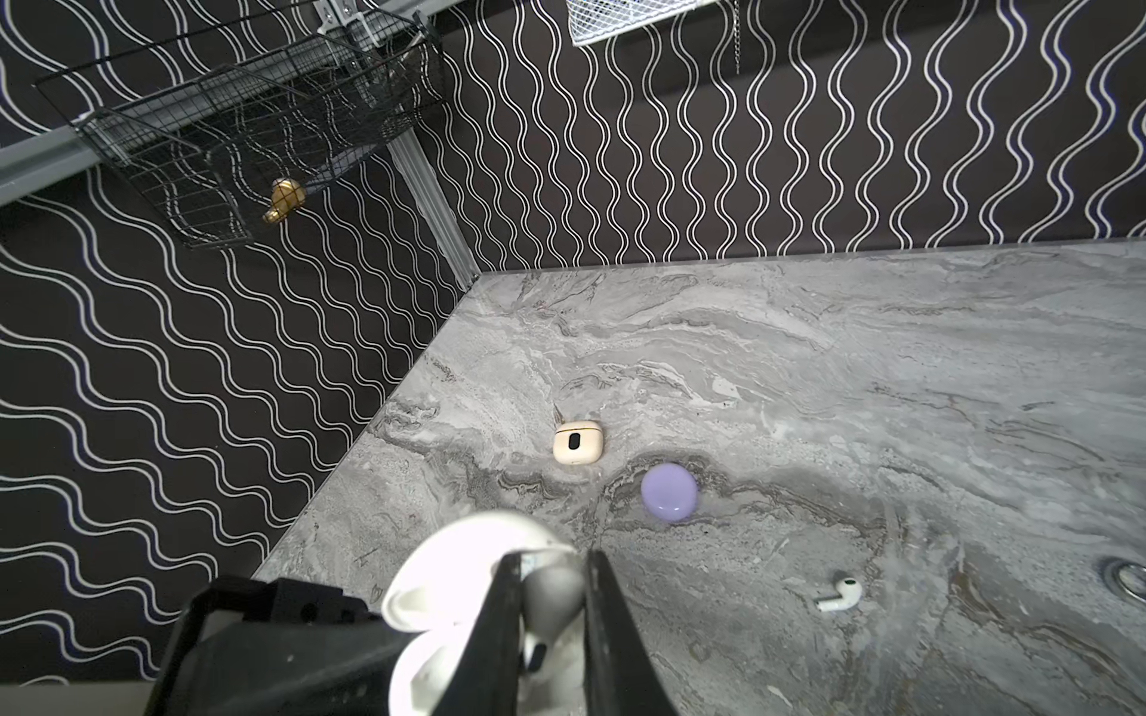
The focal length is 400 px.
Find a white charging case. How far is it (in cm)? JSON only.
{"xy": [579, 441], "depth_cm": 41.7}
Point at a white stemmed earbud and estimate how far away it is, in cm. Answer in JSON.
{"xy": [849, 588], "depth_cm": 27.7}
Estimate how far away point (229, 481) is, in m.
0.49
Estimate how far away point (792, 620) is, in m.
0.28
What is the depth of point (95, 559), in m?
0.39
